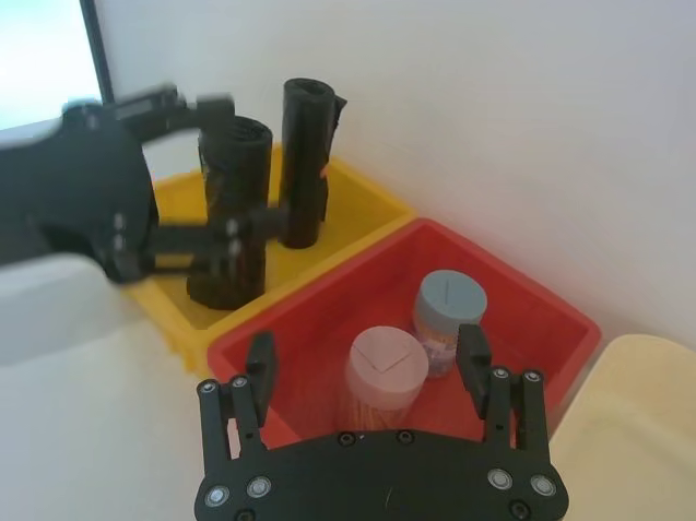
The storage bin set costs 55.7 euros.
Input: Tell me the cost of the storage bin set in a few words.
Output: 55.7 euros
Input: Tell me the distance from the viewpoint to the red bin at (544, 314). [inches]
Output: 13.5 inches
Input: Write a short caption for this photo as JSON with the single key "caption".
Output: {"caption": "Robot grippers near colourful bins holding black rolls and lidded jars"}
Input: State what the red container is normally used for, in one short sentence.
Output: It is used for holding and sorting small items.
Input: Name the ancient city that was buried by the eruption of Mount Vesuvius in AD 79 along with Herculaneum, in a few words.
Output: Pompeii
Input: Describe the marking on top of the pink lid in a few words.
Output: A V-shaped line
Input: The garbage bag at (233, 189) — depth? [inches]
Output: 11.6 inches
